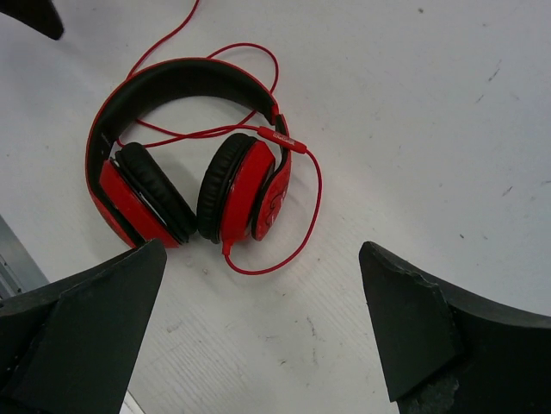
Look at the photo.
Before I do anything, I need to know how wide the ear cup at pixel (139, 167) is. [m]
0.021m
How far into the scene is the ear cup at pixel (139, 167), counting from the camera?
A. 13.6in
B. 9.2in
B
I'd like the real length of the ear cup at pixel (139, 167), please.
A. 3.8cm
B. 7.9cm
B
